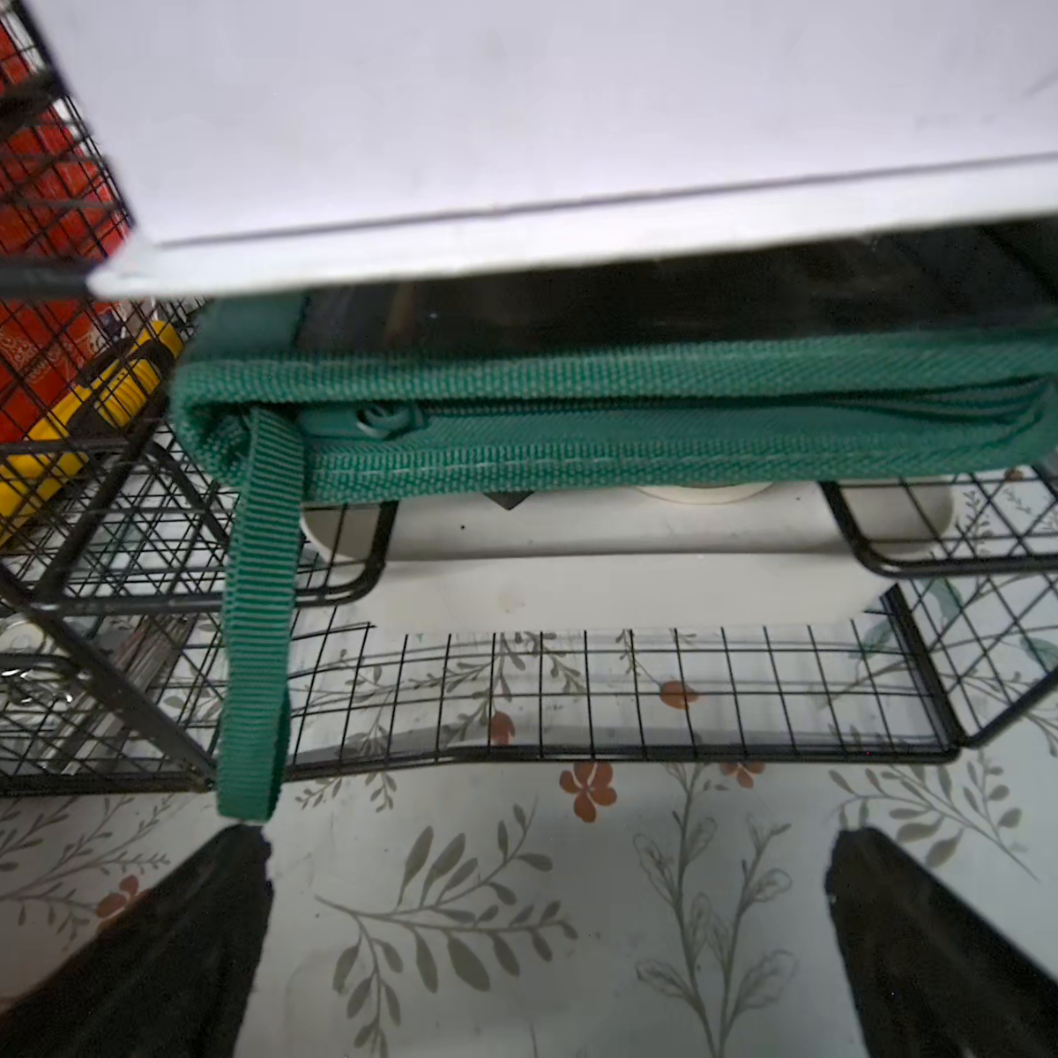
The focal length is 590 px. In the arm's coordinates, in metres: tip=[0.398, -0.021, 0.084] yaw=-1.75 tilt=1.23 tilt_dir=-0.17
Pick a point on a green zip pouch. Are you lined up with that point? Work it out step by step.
Green zip pouch: pixel (616, 413)
Where the gripper would land if lowered vertically: (566, 958)
Offset right in the image ≈ 0.012 m
Offset up in the image ≈ 0.068 m
Image right, in the arm's axes = (cos(yaw), sin(yaw)) = (cos(-1.75), sin(-1.75)) = (-0.178, -0.984)
Image up, in the arm's axes = (-sin(yaw), cos(yaw)) = (0.984, -0.178)
Move = offset right × image right + offset up × image up = 0.012 × (-0.178, -0.984) + 0.068 × (0.984, -0.178) = (0.065, -0.024) m
Target = tip + move = (0.398, -0.021) + (0.065, -0.024) = (0.463, -0.045) m
Distance to move = √(0.065² + (-0.024)²) = 0.069 m
Lined up (within 0.02 m)? 0.069 ≥ 0.02, so no
